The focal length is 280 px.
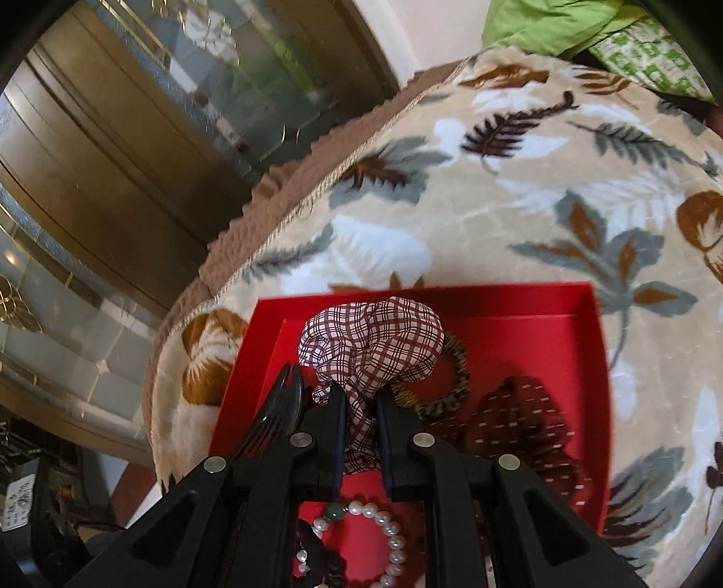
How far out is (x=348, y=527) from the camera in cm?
12.0

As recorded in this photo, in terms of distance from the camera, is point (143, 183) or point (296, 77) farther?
point (296, 77)

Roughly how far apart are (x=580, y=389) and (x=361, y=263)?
19.2 cm

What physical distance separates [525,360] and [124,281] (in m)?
0.779

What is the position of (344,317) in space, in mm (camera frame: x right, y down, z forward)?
(-8, 10, 126)

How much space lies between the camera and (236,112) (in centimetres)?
52.6

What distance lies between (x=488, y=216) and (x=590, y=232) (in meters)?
0.091

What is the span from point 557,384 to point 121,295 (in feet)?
2.693

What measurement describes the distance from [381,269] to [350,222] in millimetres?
76

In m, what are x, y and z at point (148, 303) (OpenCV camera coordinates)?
(-0.554, 0.014, 0.574)

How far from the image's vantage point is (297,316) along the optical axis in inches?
8.76

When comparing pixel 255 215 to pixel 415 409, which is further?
pixel 255 215

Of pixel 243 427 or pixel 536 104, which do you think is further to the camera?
pixel 536 104

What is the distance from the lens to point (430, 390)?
6.11 inches

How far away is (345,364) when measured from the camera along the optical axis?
0.112m

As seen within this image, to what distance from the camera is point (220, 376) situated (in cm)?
21.3

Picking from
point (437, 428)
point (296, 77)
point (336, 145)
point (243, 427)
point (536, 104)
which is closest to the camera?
point (437, 428)

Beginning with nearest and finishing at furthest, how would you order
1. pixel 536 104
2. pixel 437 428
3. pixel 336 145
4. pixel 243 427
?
pixel 437 428
pixel 243 427
pixel 536 104
pixel 336 145

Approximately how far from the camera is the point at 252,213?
1.186ft

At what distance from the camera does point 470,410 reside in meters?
0.139

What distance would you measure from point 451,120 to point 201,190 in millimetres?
562

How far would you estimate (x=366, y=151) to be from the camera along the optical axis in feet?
1.072

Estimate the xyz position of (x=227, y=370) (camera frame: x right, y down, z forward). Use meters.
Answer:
(-0.117, 0.066, 0.217)
